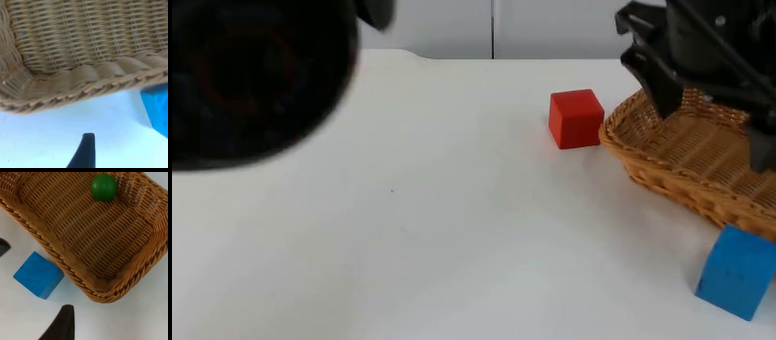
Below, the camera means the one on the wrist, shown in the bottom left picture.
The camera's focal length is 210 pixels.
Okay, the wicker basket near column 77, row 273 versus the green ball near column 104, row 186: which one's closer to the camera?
The wicker basket is closer.
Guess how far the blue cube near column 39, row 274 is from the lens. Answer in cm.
30.5 centimetres, roughly.
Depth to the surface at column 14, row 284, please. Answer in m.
About 0.353 metres from the camera.
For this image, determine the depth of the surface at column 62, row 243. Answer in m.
About 0.351 metres from the camera.
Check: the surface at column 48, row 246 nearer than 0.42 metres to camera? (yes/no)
yes
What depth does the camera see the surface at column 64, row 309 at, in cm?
It's 10.7 centimetres away.
